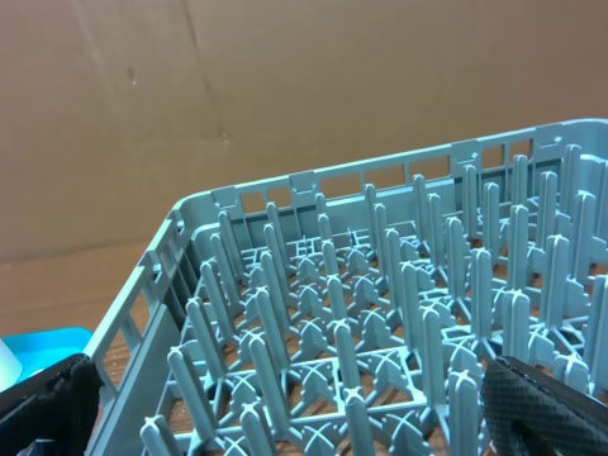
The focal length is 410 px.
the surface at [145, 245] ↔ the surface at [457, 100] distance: 0.509 m
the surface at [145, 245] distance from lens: 0.644 m
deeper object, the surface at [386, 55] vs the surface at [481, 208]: the surface at [386, 55]
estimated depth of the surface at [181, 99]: 0.566 m
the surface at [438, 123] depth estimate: 0.577 m
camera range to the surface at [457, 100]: 0.564 m
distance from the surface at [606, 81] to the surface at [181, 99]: 0.569 m
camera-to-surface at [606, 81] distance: 0.550 m
